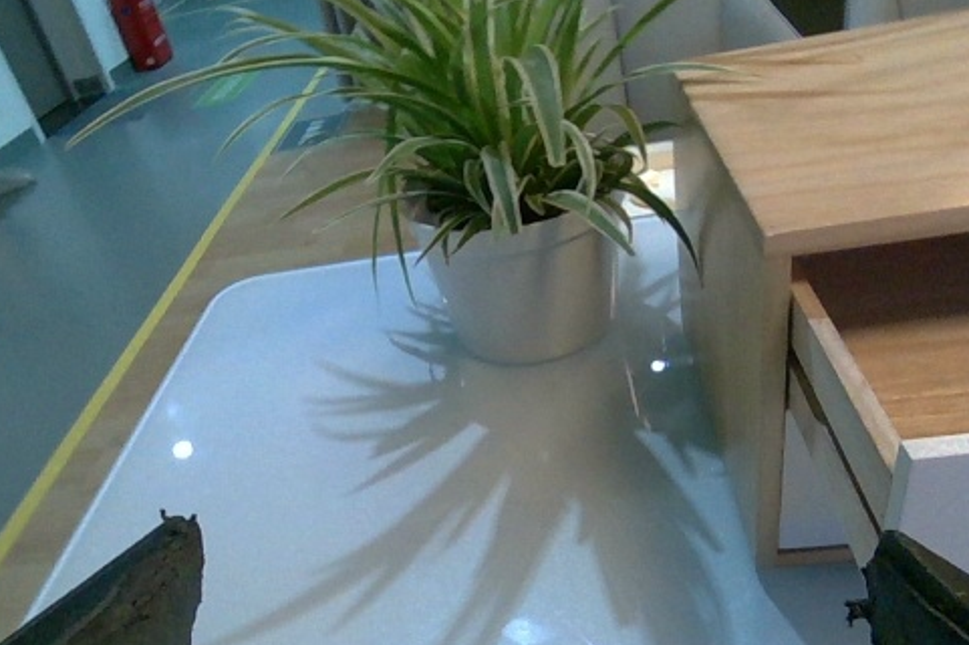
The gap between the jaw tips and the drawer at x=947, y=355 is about thirty-three centimetres.
